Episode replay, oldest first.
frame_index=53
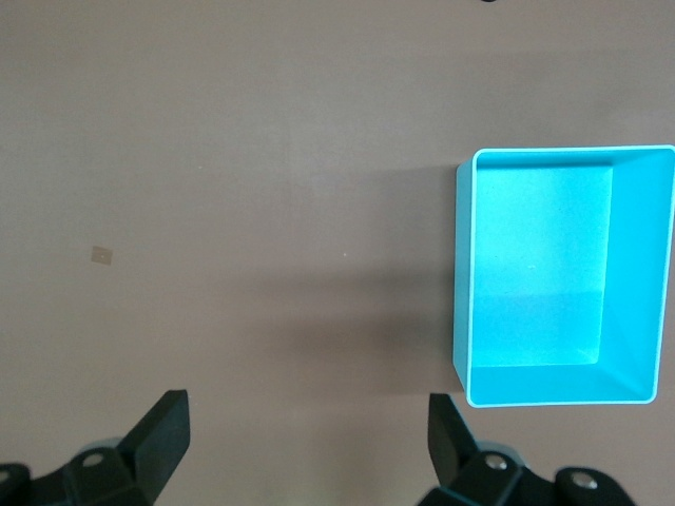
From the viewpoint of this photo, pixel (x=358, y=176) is 57.5 centimeters away.
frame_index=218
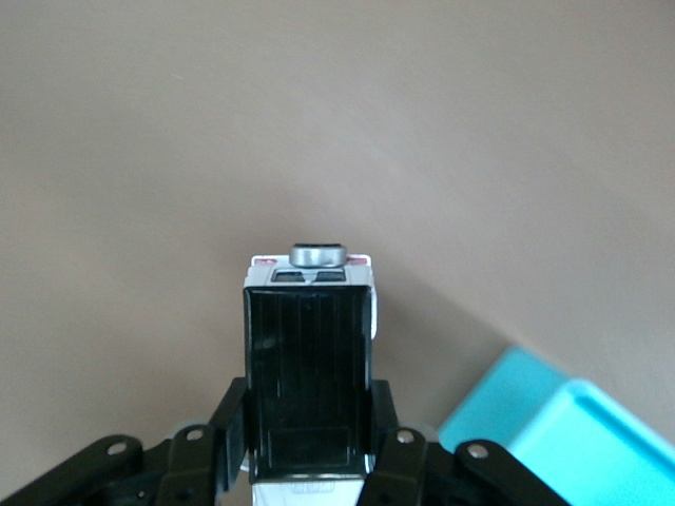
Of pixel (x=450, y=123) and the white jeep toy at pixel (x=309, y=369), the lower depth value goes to the white jeep toy at pixel (x=309, y=369).
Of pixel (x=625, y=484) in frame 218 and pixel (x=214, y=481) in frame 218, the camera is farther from pixel (x=625, y=484) in frame 218.
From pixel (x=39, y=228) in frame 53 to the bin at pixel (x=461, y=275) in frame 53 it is 60.5 centimeters.
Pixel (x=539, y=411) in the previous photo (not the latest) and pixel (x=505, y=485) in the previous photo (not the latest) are 61.6 centimeters apart.
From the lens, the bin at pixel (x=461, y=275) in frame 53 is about 55.0 centimeters away.
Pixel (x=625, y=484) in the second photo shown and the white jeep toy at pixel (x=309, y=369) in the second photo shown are 37.1 centimeters apart.
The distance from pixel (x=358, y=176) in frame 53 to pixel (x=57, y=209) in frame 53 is 43.5 centimeters.
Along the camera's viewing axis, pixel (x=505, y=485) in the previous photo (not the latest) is 9.6 centimeters out.
